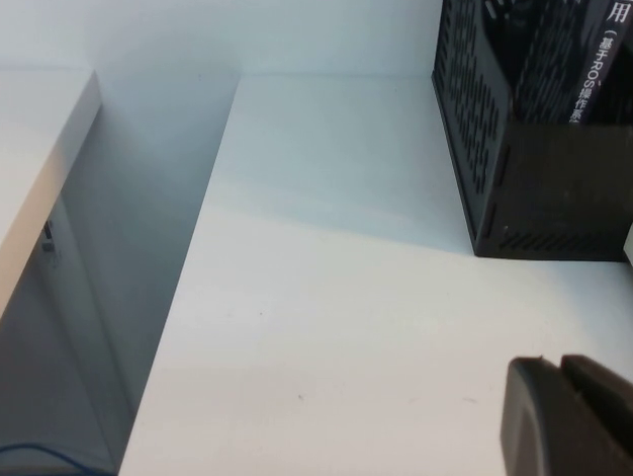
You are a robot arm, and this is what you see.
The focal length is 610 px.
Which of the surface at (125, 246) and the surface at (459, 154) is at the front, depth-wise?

The surface at (459, 154)

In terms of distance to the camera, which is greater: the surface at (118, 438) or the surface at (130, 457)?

The surface at (118, 438)

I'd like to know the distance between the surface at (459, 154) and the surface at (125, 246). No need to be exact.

42 centimeters

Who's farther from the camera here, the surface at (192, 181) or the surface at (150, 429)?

The surface at (192, 181)

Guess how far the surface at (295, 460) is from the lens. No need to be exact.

27 centimeters

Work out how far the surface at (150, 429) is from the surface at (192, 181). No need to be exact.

40 centimeters

